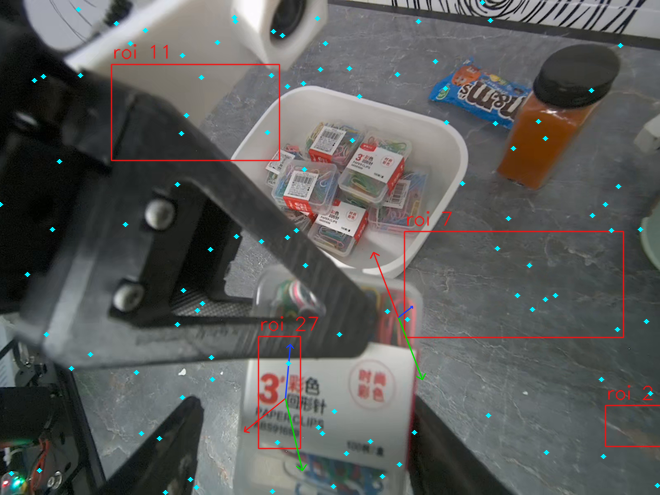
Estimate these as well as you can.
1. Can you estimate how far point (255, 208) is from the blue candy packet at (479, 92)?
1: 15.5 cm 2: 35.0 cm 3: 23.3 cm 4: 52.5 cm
2
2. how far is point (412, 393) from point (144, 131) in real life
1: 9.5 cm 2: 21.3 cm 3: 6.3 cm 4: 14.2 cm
1
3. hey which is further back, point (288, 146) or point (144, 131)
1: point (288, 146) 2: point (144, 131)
1
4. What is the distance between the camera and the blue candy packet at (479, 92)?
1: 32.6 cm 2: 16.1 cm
1
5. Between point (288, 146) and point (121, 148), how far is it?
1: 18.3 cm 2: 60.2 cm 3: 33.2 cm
3
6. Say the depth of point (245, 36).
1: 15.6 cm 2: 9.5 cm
2
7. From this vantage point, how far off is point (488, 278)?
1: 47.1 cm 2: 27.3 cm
2
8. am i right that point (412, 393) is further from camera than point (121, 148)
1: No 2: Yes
2
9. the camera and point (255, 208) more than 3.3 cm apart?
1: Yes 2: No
1
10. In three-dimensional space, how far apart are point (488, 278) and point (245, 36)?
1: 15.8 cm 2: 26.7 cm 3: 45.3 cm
2
